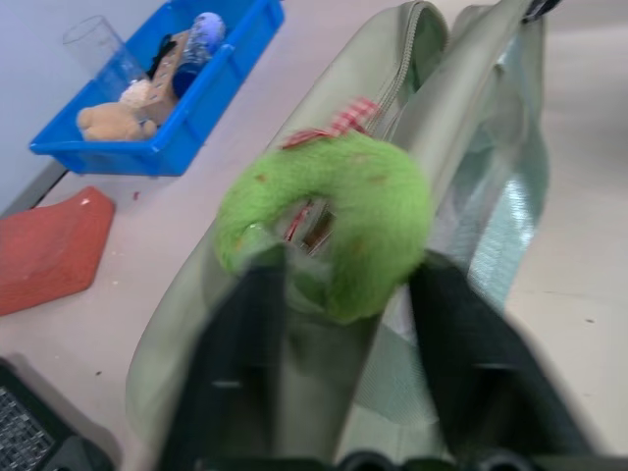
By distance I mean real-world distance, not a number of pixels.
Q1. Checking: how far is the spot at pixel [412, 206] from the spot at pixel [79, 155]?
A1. about 489 millimeters

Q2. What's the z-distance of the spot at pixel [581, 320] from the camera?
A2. about 220 millimeters

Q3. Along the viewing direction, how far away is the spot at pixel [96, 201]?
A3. about 417 millimeters

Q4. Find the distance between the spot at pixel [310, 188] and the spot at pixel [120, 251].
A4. about 355 millimeters

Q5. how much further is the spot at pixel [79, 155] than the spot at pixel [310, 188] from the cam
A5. about 349 millimeters

